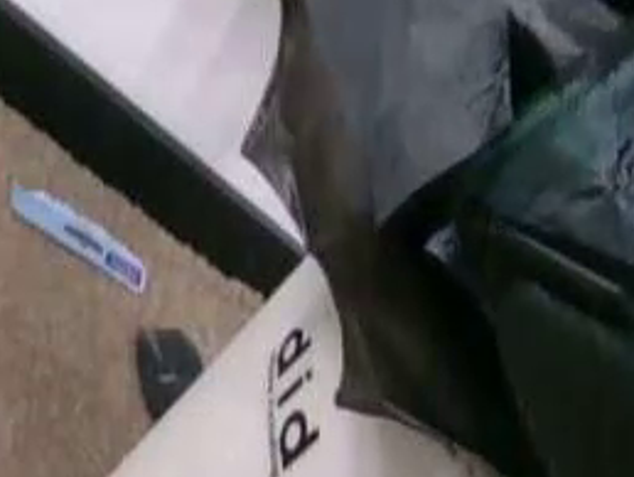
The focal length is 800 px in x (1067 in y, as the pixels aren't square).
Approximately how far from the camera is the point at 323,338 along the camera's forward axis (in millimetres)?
231

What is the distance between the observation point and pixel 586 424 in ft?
0.380

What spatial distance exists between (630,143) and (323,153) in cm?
6.1

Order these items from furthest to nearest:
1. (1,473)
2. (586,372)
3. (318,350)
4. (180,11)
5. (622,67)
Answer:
(180,11) → (1,473) → (318,350) → (622,67) → (586,372)

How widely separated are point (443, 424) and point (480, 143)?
0.042m

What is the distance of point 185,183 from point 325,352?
38.0 cm

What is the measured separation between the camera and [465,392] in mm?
167

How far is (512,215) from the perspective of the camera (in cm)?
16.7

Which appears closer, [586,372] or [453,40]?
[586,372]

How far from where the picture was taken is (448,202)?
6.88 inches

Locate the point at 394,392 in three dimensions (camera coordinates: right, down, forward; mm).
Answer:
(16, 25, 175)

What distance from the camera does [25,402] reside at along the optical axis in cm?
43.8

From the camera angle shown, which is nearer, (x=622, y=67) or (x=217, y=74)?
(x=622, y=67)

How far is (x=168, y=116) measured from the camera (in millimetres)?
558

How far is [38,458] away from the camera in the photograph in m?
0.427

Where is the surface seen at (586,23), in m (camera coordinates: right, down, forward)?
(0.050, -0.030, 0.170)

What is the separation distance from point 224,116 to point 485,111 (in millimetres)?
407
